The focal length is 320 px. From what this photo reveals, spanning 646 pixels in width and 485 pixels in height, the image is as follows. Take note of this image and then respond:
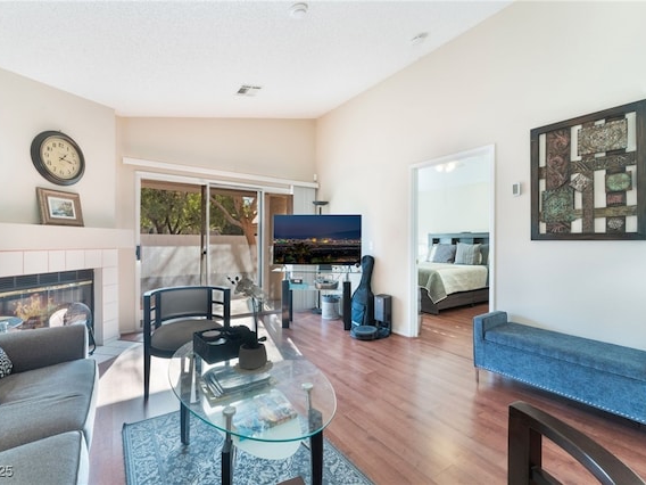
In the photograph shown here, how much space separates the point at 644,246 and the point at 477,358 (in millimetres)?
1422

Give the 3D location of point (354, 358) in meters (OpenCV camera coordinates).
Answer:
(0.31, 1.18, 3.26)

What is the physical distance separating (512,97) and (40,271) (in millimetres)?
4674

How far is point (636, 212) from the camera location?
2318 millimetres

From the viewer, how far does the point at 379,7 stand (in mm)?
2596

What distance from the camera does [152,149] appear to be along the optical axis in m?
4.06

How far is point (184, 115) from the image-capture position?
422 cm

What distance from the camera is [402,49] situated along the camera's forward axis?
344 centimetres

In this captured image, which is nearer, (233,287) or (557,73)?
(557,73)

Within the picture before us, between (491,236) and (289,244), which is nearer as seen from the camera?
(491,236)

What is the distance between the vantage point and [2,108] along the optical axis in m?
2.70

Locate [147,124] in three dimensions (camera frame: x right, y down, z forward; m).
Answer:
(-2.27, -1.52, 4.02)

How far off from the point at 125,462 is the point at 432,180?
23.1 feet

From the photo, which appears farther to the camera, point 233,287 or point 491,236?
point 233,287

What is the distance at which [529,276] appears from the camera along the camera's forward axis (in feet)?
9.50

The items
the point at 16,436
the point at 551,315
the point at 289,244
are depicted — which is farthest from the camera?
the point at 289,244

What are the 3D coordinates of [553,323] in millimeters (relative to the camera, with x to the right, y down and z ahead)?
(1936, 687, 2746)

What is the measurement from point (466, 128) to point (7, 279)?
15.3 feet

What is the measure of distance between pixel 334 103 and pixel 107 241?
3.62 meters

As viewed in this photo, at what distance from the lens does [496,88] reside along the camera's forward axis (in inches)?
123

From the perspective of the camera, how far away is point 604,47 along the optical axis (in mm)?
2455

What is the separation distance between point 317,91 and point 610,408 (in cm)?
418

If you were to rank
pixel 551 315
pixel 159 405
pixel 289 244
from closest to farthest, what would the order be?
pixel 159 405 < pixel 551 315 < pixel 289 244
